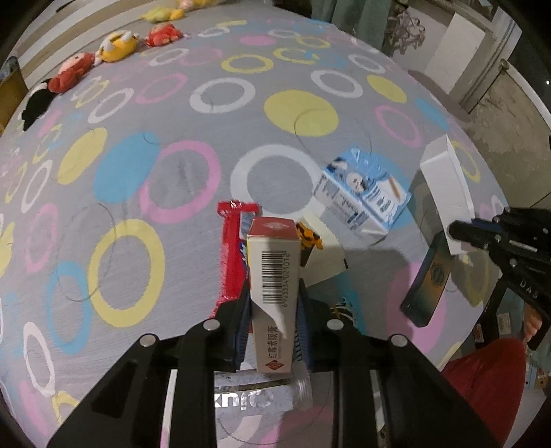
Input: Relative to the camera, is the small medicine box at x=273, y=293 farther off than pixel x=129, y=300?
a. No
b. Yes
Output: a
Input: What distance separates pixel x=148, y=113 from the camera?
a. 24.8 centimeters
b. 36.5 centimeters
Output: a
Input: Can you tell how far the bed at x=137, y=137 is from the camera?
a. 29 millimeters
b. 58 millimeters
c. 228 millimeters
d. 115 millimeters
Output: c
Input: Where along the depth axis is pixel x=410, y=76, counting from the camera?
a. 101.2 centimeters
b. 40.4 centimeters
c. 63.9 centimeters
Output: b
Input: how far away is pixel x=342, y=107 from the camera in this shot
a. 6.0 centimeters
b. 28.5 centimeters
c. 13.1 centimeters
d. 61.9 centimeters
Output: b
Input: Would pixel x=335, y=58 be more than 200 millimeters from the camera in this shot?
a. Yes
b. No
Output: a
